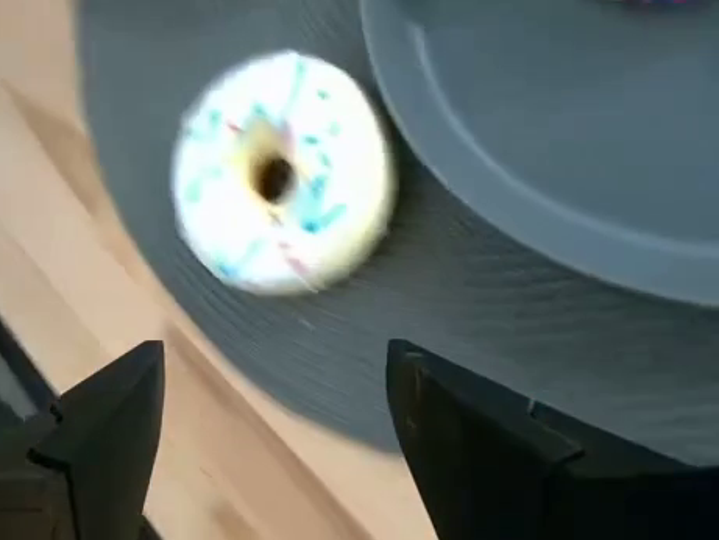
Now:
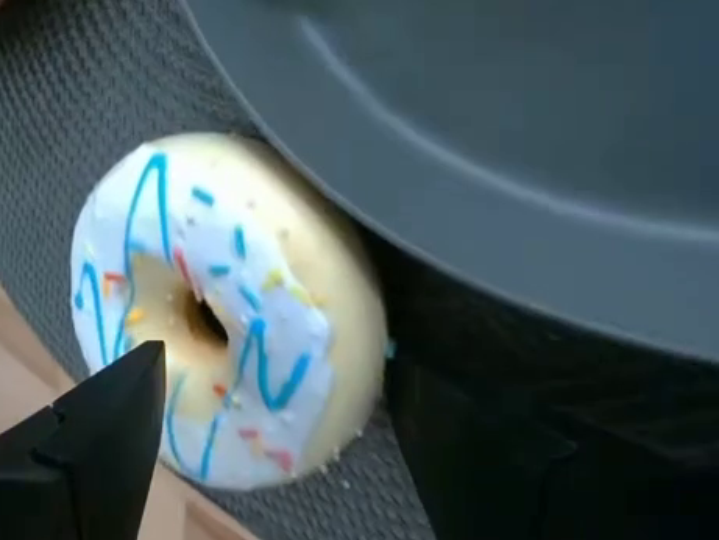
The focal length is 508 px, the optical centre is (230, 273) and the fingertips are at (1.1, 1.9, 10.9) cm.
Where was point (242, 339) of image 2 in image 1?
[307, 186]
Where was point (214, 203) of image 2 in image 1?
[328, 102]
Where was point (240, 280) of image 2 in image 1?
[325, 149]
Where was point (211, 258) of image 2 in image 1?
[310, 132]
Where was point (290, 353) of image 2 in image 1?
[331, 202]
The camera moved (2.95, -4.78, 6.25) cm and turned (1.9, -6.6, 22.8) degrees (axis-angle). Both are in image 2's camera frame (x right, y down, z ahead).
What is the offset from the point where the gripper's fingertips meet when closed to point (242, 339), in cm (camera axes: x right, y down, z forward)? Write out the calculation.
In image 1: (307, 186)
Lens distortion: small
Corrected for the turn = (307, 186) rotated by (-1.9, 6.6, -22.8) degrees = (329, 166)
Shift in y = 166 - 339 = -173 px
Pixels from centre = 166 - 273 = -107 px
Depth = (focal length × move down - pixels from centre × move ahead) / shift = (508 × (-4.78) - (-107) × 6.25) / (-173) = (-2428.24 - (-668.75)) / (-173) = -1759.49 / (-173) = 10.2 cm
Right of the camera = (x - centre x) × depth / focal length = (242 - 230) × 10.2 / 508 = 0.2 cm
Down from the camera = (y - centre y) × depth / focal length = (339 - 273) × 10.2 / 508 = 1.3 cm
From the fingertips = (right, down, depth) - fingertips = (0.2, 1.3, 10.2) - (1.1, 1.9, 10.9) = (-0.9, -0.6, -0.7) cm
Would closing now pinch that exact spot? yes
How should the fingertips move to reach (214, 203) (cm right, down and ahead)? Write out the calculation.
In image 1: (328, 102)
Lens distortion: small
Corrected for the turn = (328, 102) rotated by (-1.9, 6.6, -22.8) degrees = (315, 81)
Shift in y = 81 - 203 = -122 px
Pixels from centre = 81 - 273 = -192 px
Depth = (focal length × move down - pixels from centre × move ahead) / shift = (508 × (-4.78) - (-192) × 6.25) / (-122) = (-2428.24 - (-1200)) / (-122) = -1228.24 / (-122) = 10.1 cm
Right of the camera = (x - centre x) × depth / focal length = (214 - 230) × 10.1 / 508 = -0.3 cm
Down from the camera = (y - centre y) × depth / focal length = (203 - 273) × 10.1 / 508 = -1.4 cm
From the fingertips = (right, down, depth) - fingertips = (-0.3, -1.4, 10.1) - (1.1, 1.9, 10.9) = (-1.4, -3.3, -0.8) cm
Would closing now pinch that exact spot? no
